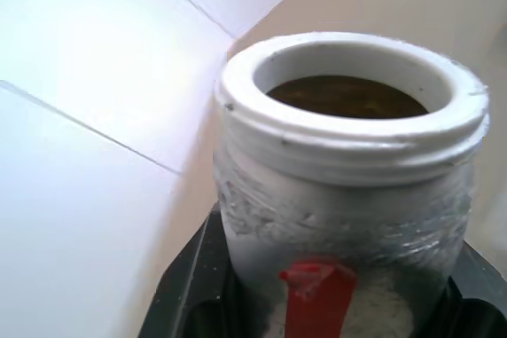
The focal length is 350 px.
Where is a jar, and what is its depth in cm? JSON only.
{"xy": [361, 200], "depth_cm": 5.0}
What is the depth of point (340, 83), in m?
0.065
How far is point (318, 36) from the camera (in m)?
0.062
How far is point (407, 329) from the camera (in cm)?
6.4
